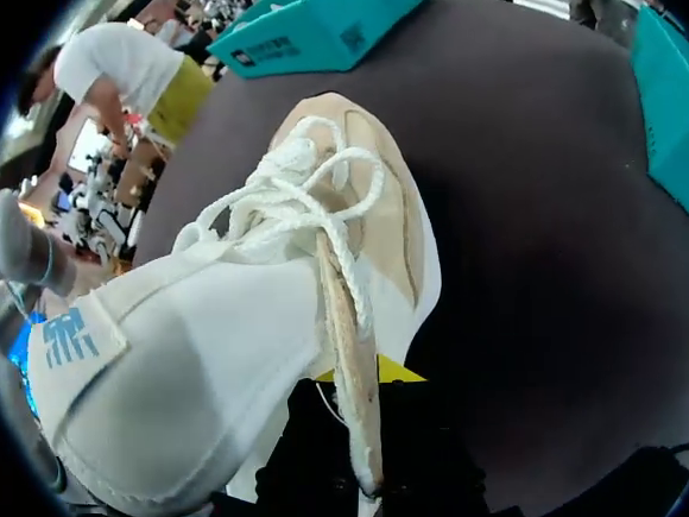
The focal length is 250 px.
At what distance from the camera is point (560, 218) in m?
0.151

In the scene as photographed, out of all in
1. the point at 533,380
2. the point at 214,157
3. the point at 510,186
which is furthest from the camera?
the point at 214,157

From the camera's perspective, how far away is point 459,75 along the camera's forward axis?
0.216 m

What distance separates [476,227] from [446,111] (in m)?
0.136

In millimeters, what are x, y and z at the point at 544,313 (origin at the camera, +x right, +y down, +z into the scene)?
(156, 43, 147)

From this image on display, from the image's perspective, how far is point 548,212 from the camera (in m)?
0.157

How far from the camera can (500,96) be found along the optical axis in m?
0.190

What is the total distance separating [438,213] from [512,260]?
0.076 m

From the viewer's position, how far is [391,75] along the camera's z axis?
260 millimetres

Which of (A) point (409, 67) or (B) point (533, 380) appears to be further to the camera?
(A) point (409, 67)

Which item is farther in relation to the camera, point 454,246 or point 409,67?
point 409,67

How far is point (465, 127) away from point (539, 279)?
6.37 inches

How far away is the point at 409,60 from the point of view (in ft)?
0.831

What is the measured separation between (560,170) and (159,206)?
2.675 feet

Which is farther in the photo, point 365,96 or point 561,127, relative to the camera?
point 365,96

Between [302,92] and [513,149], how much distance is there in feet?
1.047

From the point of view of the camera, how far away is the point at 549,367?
135 millimetres

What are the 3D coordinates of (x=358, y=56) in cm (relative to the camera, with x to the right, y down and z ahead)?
(1.1, -30.1, 28.4)

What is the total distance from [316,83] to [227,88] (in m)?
0.380

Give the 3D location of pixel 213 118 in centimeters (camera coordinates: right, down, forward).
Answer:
(-33.4, -34.4, 48.9)

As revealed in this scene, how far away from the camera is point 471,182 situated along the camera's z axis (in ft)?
0.640

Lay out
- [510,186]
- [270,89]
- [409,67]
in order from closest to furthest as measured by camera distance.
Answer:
[510,186], [409,67], [270,89]

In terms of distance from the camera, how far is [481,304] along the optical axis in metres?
0.175
